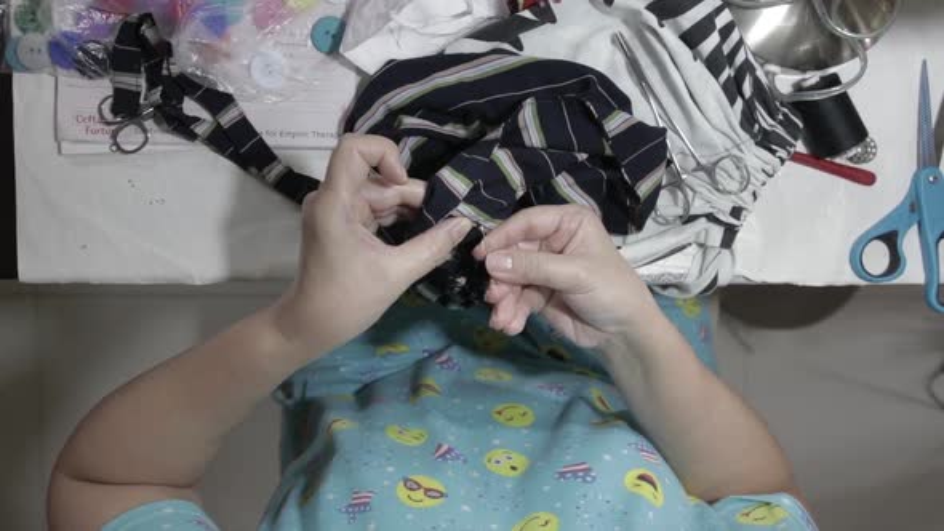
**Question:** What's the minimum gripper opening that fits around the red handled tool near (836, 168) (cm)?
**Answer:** 1.1 cm

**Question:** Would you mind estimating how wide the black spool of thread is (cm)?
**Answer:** 4.6 cm

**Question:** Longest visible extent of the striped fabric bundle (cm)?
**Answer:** 23.5 cm

